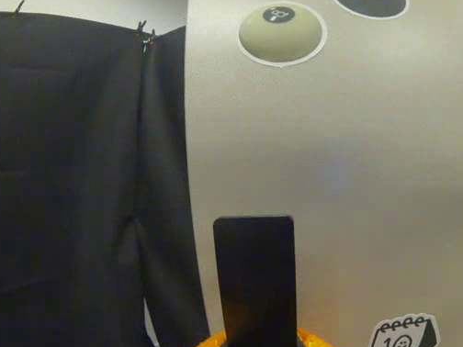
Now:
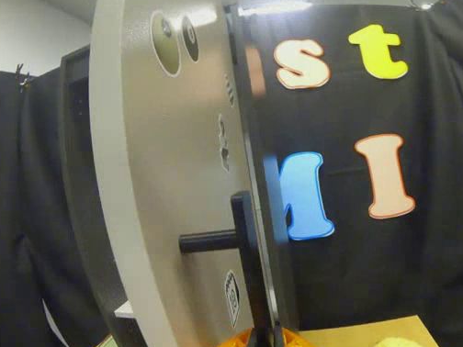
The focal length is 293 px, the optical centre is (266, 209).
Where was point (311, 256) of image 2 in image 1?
out of view
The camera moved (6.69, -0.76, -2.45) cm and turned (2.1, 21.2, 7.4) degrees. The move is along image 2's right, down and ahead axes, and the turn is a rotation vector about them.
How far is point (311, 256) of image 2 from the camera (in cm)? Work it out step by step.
Same point in image 1: out of view, so can't triangulate
Estimated depth ≈ 36.7 cm
